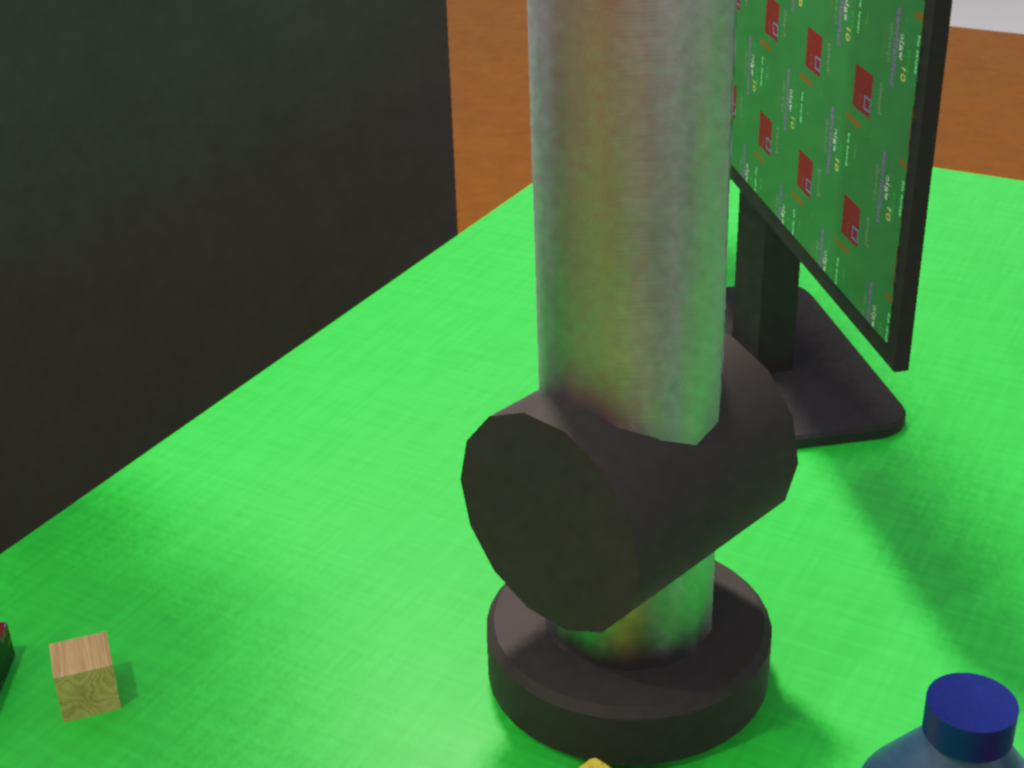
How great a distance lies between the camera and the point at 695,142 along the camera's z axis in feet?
1.847

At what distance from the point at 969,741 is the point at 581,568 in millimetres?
199

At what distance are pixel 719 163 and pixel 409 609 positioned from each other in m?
0.321

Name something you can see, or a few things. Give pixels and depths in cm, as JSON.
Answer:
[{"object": "block", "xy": [84, 676], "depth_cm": 70.2}]

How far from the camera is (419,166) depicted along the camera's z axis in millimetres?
1541

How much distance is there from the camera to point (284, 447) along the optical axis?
930mm

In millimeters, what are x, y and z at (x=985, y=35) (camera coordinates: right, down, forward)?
(1501, -1105, 4627)

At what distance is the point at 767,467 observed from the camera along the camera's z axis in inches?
26.00

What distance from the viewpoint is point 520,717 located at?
0.688m

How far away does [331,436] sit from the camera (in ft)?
3.086

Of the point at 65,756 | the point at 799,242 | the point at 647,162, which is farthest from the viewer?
the point at 799,242

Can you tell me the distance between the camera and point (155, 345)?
4.043 ft

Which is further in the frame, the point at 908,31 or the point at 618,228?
the point at 908,31

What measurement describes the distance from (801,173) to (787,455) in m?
0.216

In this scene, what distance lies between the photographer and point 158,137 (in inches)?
46.46

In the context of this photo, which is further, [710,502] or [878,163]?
[878,163]

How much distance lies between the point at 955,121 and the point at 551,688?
356.6 centimetres

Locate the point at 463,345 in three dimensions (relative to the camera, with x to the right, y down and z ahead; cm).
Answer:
(-3.5, -2.8, 104.6)
